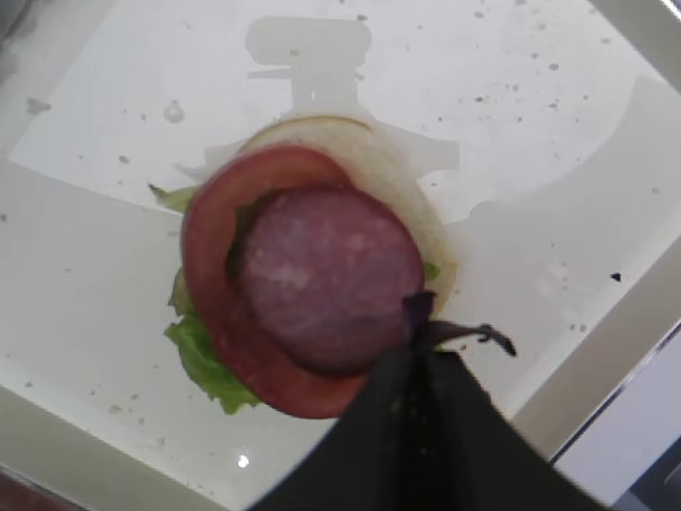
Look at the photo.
Measure the width of the meat patty seen at column 332, row 264 from the image. (in mm) Digits only.
Answer:
59
Checking: how far is the meat patty seen at column 332, row 264 from my camera right now (mm)? Digits only.
Answer:
187
How long would a straight line from the tomato slice seen at column 303, row 393 to the meat patty seen at column 332, row 264 be (mm)? Digits only.
Answer:
46
